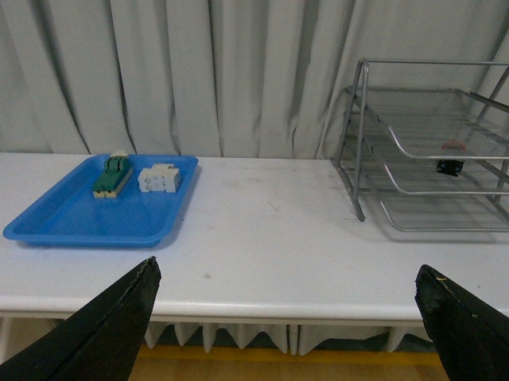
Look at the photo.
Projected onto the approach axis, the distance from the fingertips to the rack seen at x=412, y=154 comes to 0.342 m.
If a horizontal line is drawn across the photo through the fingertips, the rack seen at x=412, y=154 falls above it.
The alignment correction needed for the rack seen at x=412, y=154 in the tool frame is 0.217 m to the right and 0.106 m down.
